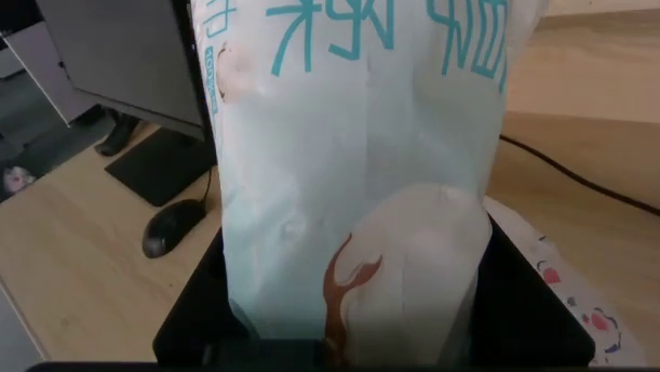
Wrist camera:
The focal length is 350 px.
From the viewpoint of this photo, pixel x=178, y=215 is 40.6 centimetres away.
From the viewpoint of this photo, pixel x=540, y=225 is 30.0 centimetres away.
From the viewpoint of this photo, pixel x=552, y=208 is 30.7 centimetres away.
